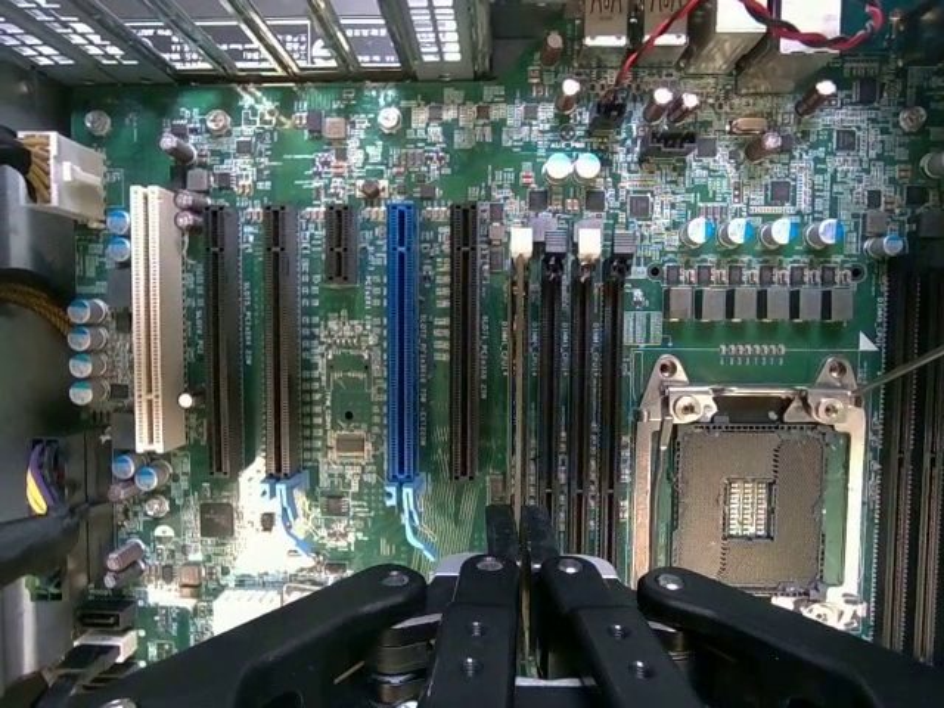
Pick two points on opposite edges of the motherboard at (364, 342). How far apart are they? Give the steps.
Actual size: about 27.2 cm
Endpoints: (83, 352), (885, 324)
Apparent size = sqrt((885 - 83)^2 + (352 - 324)^2) = 802 px
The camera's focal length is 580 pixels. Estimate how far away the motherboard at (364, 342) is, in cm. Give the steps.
Distance from the camera = focal length * actual size / apparent size = 580 * 27.2 / 802 = 19.7 cm
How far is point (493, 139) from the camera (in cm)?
19.3
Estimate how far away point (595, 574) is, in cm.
11.1
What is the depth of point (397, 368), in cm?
19.1
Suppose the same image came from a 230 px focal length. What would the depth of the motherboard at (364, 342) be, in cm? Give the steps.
Distance from the camera = focal length * actual size / apparent size = 230 * 27.2 / 802 = 7.8 cm
